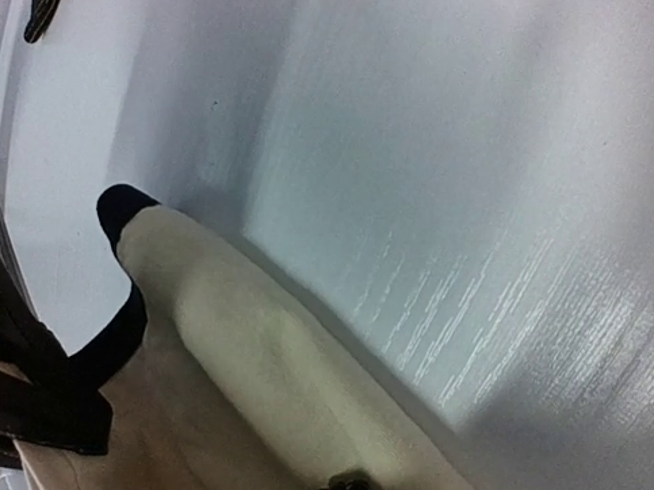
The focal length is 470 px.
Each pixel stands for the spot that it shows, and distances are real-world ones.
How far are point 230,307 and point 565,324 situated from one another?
0.066 metres

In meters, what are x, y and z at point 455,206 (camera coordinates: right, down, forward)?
(0.021, -0.006, 0.074)

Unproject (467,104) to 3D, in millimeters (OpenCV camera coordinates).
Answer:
(23, -23, 71)

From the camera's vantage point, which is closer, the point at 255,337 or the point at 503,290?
the point at 503,290

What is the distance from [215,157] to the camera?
0.387ft

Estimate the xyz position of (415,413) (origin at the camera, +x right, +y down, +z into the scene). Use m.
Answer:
(0.016, 0.031, 0.081)

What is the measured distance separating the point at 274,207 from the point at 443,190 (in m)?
0.042

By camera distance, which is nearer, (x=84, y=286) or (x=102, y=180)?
(x=102, y=180)

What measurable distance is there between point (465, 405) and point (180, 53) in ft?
0.404

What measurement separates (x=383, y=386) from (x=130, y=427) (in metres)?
0.069

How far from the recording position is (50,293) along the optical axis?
246mm

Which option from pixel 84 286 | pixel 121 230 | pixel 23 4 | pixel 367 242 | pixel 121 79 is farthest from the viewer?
pixel 23 4

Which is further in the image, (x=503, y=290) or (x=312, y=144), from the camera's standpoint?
(x=312, y=144)

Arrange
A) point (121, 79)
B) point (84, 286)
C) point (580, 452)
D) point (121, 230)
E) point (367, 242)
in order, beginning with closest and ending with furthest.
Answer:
point (580, 452), point (367, 242), point (121, 230), point (121, 79), point (84, 286)

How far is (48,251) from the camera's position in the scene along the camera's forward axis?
9.58 inches

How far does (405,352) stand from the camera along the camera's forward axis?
82 mm

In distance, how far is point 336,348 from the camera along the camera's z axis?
0.090 metres

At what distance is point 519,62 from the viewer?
0.213 feet

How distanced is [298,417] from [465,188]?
55 mm

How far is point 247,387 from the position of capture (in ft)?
0.313

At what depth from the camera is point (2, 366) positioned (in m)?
0.095

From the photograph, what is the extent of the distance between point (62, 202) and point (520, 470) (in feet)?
0.767

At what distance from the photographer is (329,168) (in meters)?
0.092
